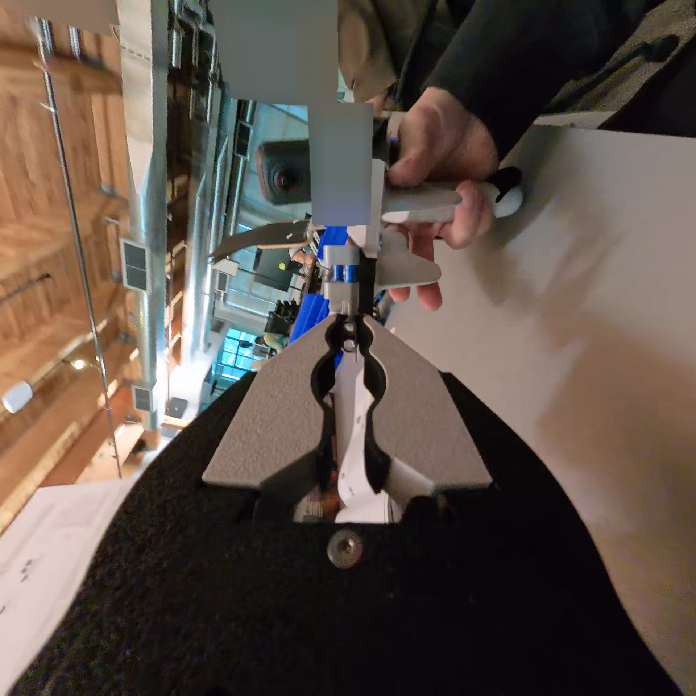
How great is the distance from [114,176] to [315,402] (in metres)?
4.981

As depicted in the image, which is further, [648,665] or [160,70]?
[160,70]

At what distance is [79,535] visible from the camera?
1.496ft

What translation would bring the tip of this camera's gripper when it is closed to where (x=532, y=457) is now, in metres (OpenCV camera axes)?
(0.044, 0.041, -0.083)

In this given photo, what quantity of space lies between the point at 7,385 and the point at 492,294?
4.391 meters

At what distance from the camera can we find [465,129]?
0.650 feet

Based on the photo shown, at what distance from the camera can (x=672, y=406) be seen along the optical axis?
4.16 inches

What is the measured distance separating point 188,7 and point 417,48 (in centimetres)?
402.8

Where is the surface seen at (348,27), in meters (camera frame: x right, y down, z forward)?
(0.001, -0.857, 0.782)

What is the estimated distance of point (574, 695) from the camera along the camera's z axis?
0.037 meters

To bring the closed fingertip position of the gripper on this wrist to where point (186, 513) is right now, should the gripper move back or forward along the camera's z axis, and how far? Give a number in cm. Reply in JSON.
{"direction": "back", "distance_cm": 9.4}

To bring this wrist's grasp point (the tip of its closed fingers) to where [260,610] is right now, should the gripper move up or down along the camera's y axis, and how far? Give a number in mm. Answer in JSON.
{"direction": "down", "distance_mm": 53}

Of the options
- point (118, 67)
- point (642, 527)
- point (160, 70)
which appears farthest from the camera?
point (118, 67)

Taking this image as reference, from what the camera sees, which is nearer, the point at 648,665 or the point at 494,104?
the point at 648,665

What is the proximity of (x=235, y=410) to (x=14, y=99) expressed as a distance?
13.400 feet

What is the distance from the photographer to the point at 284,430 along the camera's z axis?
0.250ft

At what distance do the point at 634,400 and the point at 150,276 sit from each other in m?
4.675

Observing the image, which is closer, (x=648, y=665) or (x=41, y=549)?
(x=648, y=665)

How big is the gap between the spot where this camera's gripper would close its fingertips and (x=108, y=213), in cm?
453.1

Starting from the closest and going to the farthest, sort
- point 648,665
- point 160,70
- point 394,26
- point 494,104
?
point 648,665
point 494,104
point 394,26
point 160,70

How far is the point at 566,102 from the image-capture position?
108.7 cm

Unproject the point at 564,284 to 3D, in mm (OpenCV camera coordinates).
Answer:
(120, -36, 163)

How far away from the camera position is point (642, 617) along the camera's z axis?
97mm

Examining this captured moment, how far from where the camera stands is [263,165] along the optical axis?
0.226m

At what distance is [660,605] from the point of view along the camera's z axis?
0.094 meters

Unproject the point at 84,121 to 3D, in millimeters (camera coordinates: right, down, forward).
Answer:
(-2782, -2388, 3085)

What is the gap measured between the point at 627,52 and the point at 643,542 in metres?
1.609
